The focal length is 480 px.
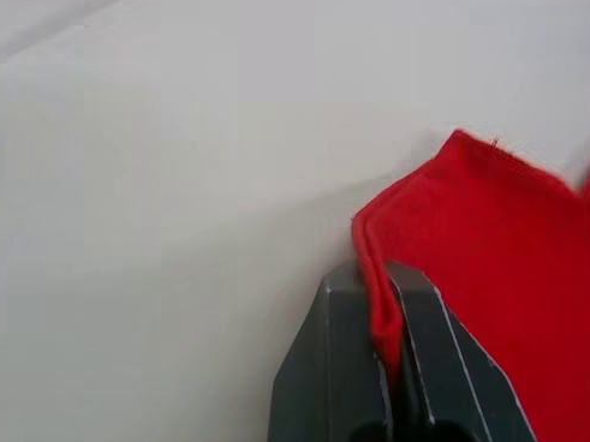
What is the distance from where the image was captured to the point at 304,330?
0.225 ft

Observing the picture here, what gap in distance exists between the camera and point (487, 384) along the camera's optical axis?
59mm

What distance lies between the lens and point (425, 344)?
0.204ft

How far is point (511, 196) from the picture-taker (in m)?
0.117

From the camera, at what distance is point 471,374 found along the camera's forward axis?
6.0 centimetres

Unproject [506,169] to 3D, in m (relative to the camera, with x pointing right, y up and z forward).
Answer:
(0.054, 0.013, 0.119)

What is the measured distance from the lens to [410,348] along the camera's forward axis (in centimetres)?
6.2

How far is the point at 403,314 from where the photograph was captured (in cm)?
6.7

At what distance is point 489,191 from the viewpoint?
0.382 feet

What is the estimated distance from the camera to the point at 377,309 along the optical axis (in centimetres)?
6.7
